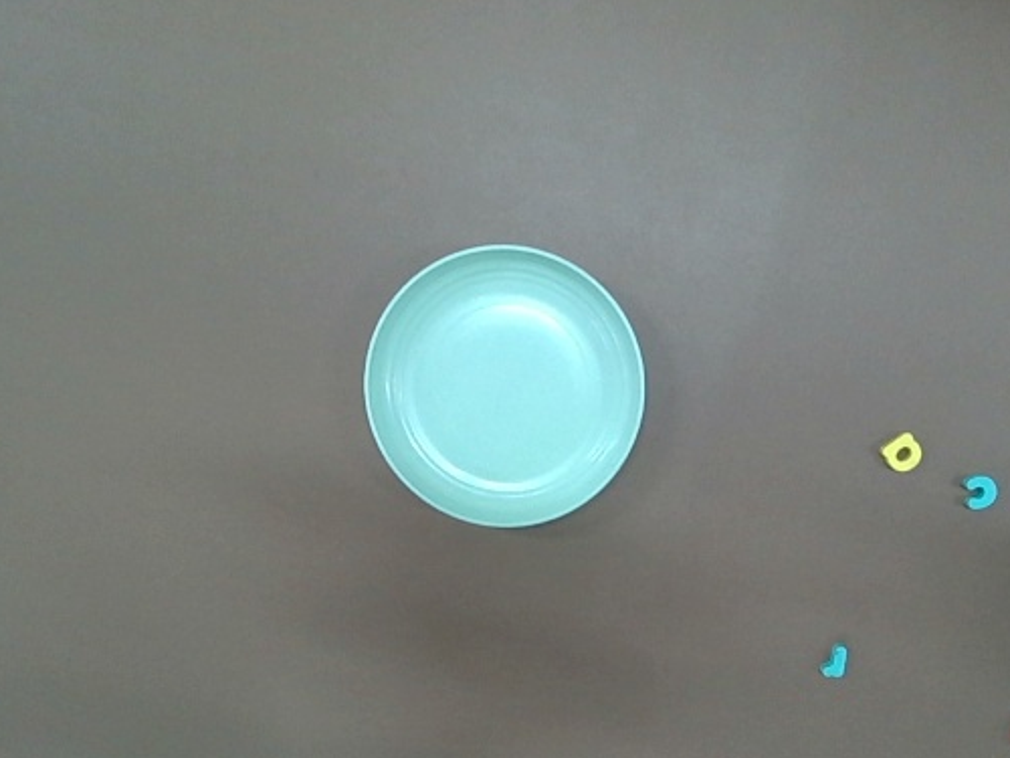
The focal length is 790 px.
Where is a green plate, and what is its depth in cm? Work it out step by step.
Location: (506, 389)
Edge pixels: (379, 323), (628, 448)
Apparent span = sqrt((628 - 379)^2 + (448 - 323)^2) = 279 px
True span ≈ 19.6 cm
Distance = focal length * true span / apparent span = 790 * 19.6 / 279 = 55.5 cm
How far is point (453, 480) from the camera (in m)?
0.58
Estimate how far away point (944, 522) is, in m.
0.58
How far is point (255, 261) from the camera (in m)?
0.56
